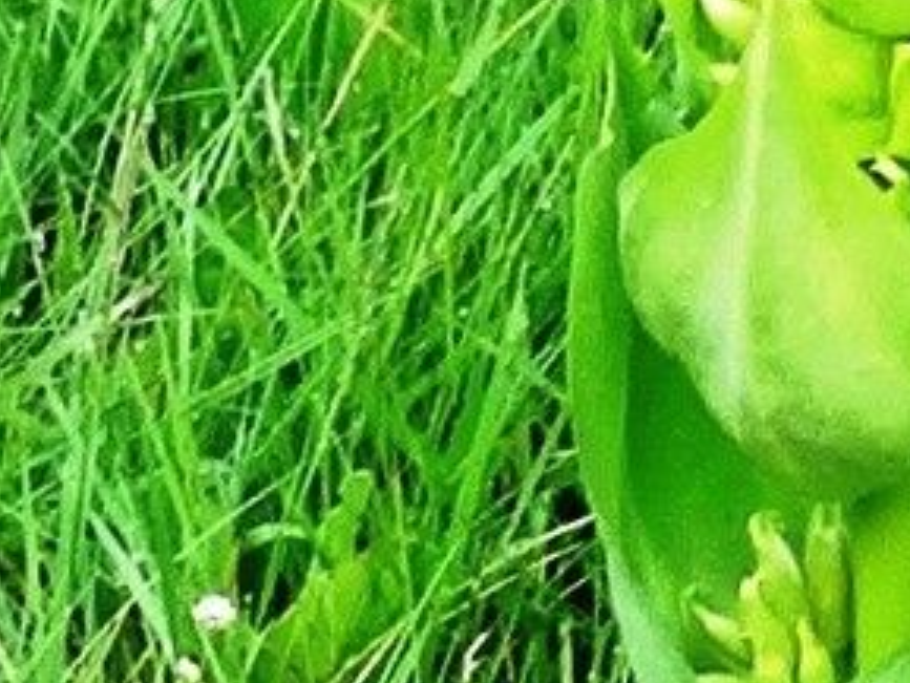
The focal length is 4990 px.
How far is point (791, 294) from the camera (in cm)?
106.6
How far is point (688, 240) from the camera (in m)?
1.08
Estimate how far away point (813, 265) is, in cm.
106.0
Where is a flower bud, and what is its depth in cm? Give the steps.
Position in the image: (829, 577)
Edges: (823, 508), (836, 656)
Size in pixels = √((836 − 823)² + (656 − 508)²) = 149 px
Actual size ≈ 3.4 cm
Distance from the camera = focal length × actual size / size in pixels = 4990 × 3.4 / 149 = 113.9 cm
